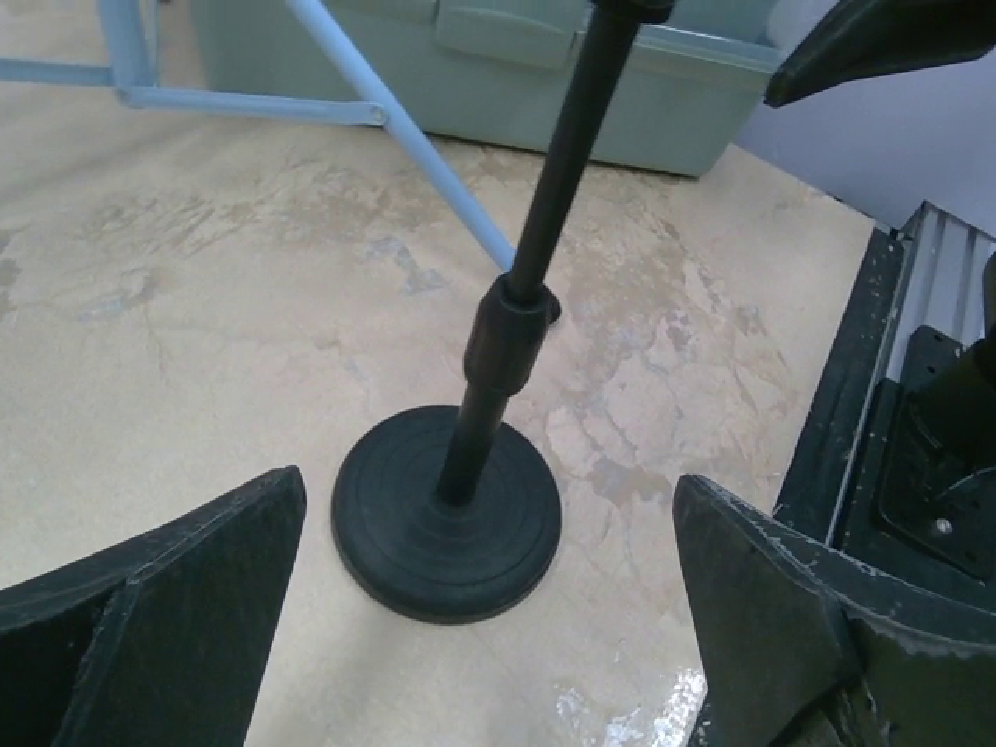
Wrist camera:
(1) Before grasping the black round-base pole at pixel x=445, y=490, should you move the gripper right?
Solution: nope
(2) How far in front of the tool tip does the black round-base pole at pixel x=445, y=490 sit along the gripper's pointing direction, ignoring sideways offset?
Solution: 3.3 in
